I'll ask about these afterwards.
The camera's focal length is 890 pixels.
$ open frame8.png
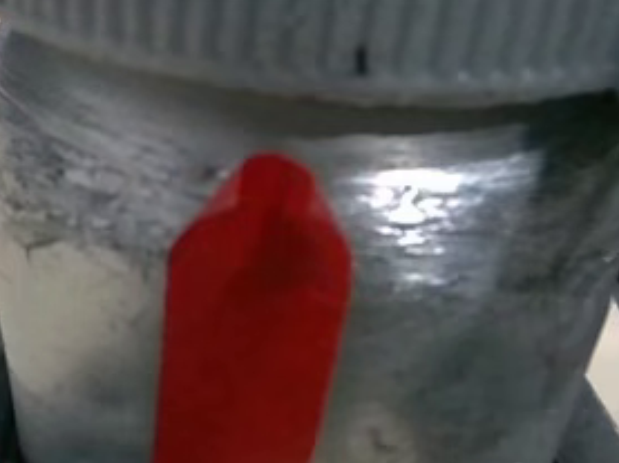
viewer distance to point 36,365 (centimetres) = 5.9
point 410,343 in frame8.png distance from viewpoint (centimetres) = 5.6
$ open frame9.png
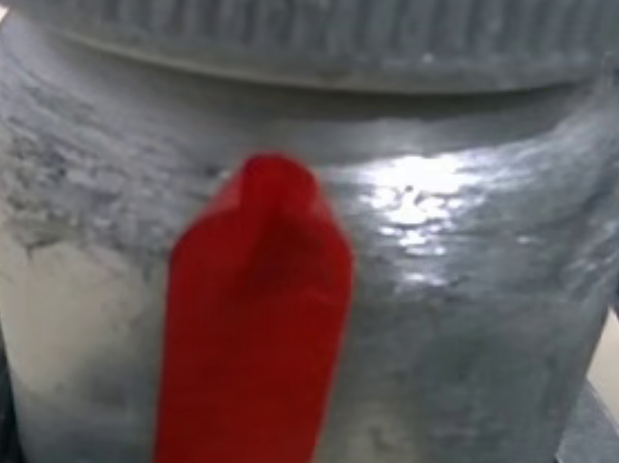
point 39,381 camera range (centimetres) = 5.9
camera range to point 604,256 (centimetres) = 6.2
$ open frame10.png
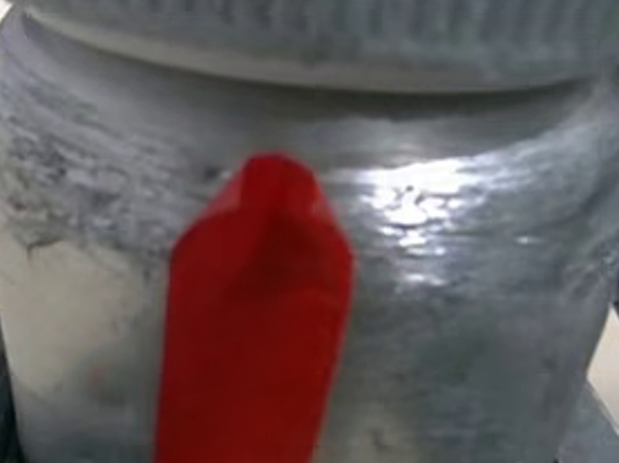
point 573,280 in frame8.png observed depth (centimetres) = 6.1
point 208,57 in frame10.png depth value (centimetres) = 5.1
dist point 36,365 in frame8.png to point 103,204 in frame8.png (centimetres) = 1.3
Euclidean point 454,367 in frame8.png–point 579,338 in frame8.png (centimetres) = 1.0
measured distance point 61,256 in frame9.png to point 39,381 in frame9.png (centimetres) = 1.0
